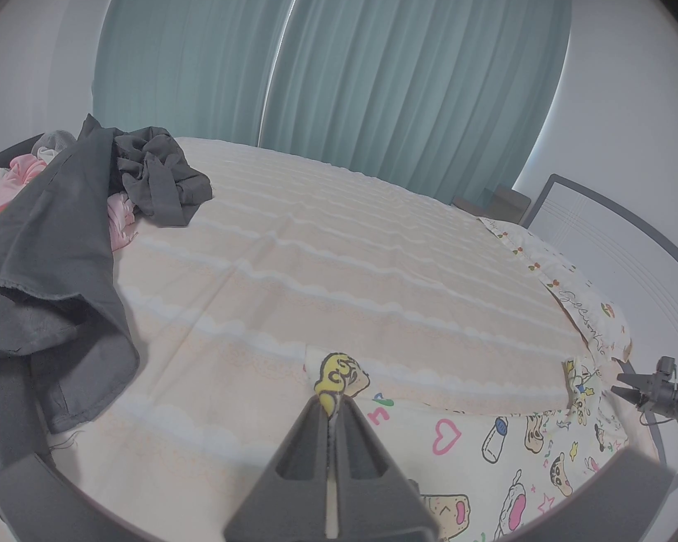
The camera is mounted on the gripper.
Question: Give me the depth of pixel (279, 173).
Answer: 22.7 inches.

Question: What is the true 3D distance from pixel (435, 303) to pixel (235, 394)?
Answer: 9.6 inches.

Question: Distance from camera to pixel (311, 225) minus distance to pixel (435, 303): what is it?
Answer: 3.1 inches.

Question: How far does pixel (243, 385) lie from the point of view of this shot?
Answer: 4.7 inches.

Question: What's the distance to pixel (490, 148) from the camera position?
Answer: 43.9 inches.

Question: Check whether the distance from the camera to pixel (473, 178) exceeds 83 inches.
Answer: No.

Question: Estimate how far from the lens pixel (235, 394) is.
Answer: 4.5 inches.

